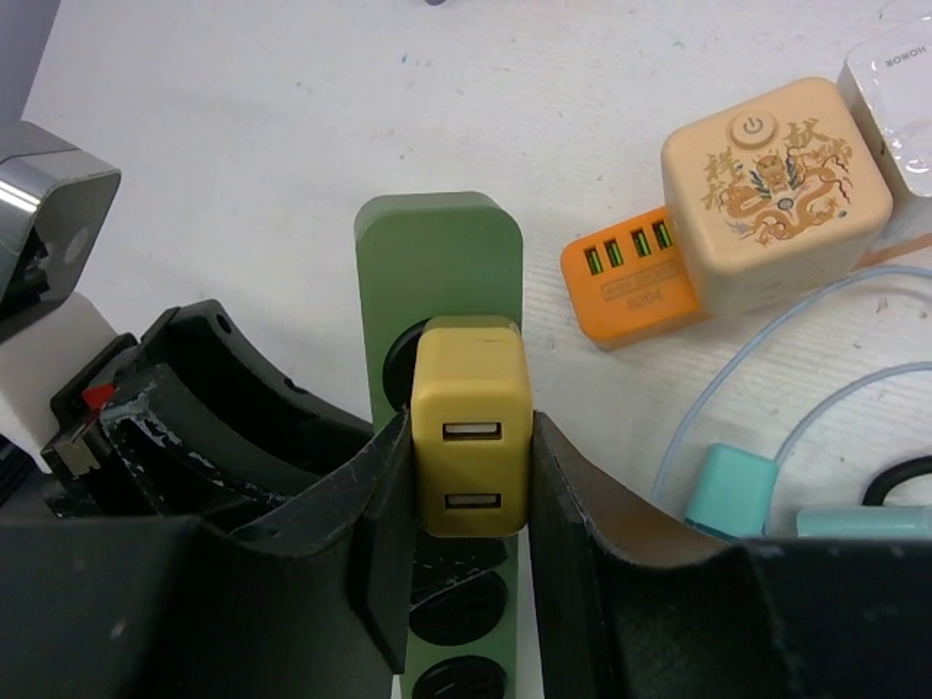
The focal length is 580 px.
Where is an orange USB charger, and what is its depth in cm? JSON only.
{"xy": [626, 277], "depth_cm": 25.1}
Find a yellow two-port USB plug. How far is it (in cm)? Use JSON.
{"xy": [469, 439], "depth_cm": 12.6}
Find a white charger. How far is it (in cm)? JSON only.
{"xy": [894, 88], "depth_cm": 17.3}
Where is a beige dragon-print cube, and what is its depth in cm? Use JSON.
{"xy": [772, 176], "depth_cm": 17.8}
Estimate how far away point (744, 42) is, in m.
0.275
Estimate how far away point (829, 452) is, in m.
0.241
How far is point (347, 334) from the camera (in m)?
0.335
